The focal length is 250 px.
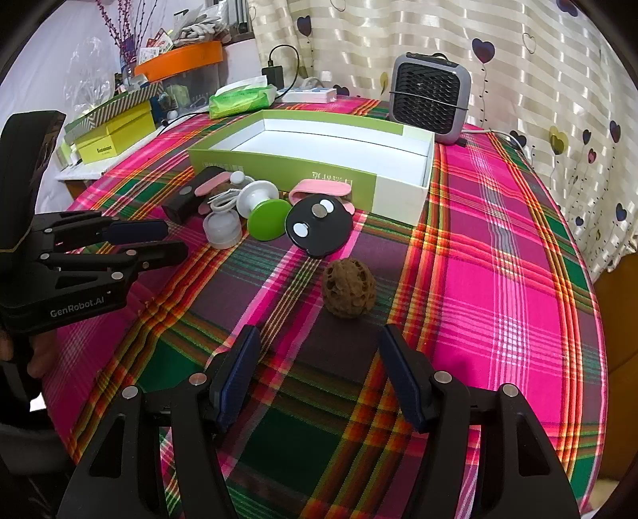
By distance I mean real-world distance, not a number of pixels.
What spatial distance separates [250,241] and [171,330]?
84 mm

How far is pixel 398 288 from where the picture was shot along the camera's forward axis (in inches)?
5.67

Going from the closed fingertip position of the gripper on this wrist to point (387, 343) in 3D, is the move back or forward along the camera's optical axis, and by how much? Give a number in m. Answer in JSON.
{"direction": "back", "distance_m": 0.027}

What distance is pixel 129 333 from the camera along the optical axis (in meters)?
0.12

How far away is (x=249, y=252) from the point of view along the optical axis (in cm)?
16.7

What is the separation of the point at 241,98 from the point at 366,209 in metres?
0.42

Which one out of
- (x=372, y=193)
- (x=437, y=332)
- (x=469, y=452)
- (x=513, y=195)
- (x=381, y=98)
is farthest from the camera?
(x=381, y=98)

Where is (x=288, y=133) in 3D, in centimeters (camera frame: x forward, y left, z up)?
(30.8, 4.1, 18.8)

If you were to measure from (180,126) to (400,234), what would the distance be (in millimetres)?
540

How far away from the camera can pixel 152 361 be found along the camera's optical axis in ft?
0.37

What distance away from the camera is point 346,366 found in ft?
0.38

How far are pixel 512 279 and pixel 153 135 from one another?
71.5cm

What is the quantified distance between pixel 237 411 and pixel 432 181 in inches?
9.97

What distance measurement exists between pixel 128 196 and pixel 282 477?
341mm

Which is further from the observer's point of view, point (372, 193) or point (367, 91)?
point (367, 91)

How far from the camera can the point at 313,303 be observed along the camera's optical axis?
140mm

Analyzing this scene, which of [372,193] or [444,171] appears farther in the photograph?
[444,171]

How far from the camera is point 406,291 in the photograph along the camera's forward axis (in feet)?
0.47

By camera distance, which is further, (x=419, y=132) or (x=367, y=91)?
(x=367, y=91)

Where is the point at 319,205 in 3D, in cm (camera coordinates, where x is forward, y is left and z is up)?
(15.4, -0.1, 4.0)

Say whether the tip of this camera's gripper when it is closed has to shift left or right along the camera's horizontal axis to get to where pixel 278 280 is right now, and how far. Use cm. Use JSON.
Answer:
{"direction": "left", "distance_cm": 2.5}

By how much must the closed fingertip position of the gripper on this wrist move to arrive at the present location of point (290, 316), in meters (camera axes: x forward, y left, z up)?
(0.005, 0.016, 0.009)

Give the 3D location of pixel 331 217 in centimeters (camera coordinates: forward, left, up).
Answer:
(16.3, -0.9, 3.3)

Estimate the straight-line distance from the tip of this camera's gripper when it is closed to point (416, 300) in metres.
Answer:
0.06

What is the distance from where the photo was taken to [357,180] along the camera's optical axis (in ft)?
0.56

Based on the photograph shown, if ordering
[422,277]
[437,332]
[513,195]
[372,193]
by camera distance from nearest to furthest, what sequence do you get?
[437,332], [422,277], [372,193], [513,195]

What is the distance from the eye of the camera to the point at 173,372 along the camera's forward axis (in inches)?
4.34
